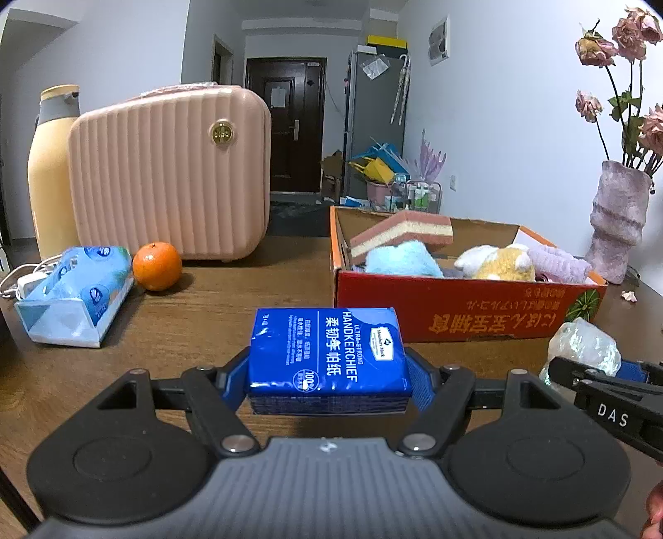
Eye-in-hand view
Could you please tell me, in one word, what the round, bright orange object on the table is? Orange
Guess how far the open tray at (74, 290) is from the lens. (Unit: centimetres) 21.6 centimeters
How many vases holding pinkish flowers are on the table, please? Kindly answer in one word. One
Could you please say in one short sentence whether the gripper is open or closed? The gripper is open, with its jaws spread around a blue pack.
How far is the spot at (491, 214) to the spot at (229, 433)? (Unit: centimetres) 152.8 centimeters
